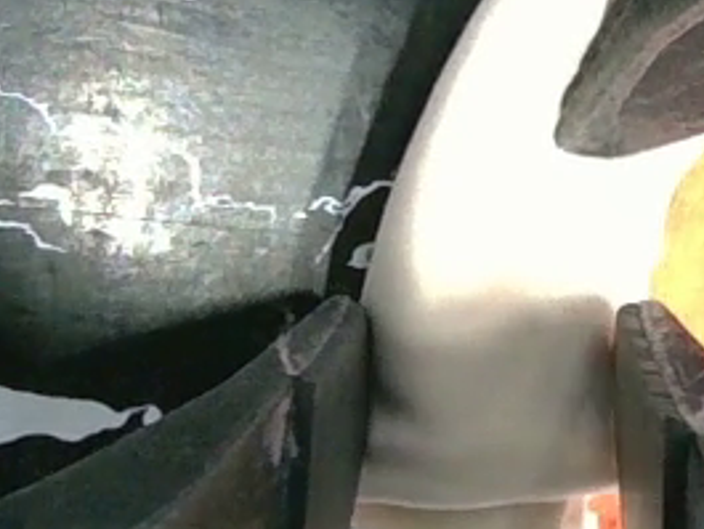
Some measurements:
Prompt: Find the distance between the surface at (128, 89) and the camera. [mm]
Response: 143 millimeters

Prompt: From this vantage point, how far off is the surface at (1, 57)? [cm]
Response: 13.7 centimeters

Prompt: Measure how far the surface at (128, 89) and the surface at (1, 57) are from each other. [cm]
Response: 1.4 centimeters

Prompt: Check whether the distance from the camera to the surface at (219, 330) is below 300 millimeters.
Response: Yes

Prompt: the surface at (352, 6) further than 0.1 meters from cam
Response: Yes

